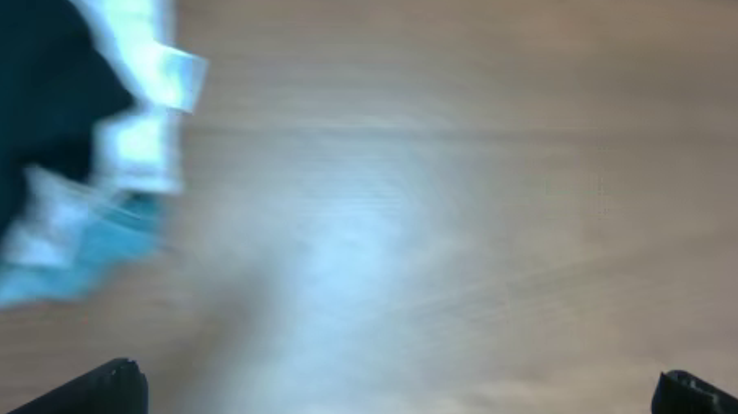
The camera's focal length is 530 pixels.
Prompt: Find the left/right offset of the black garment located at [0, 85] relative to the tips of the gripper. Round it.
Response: Left by 17 centimetres.

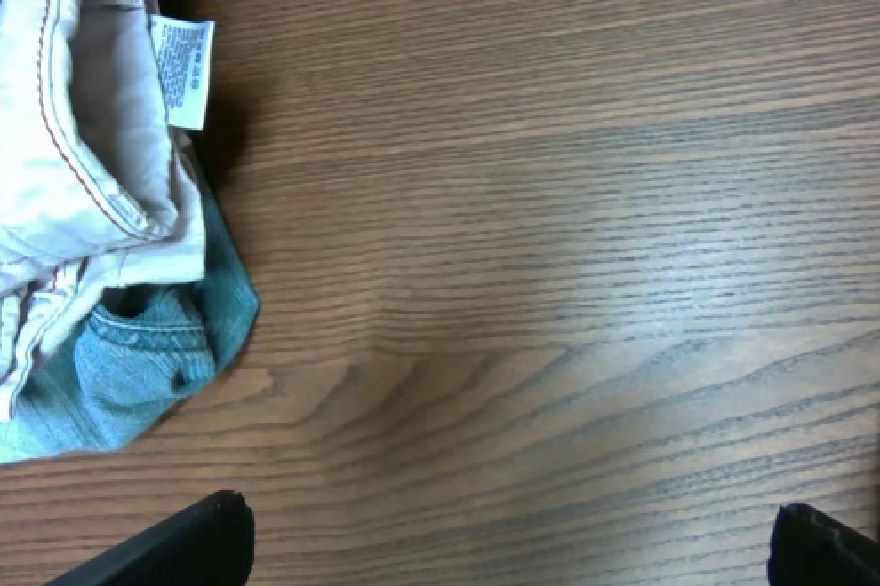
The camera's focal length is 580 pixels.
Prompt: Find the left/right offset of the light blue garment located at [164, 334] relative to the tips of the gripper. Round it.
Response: Left by 13 centimetres.

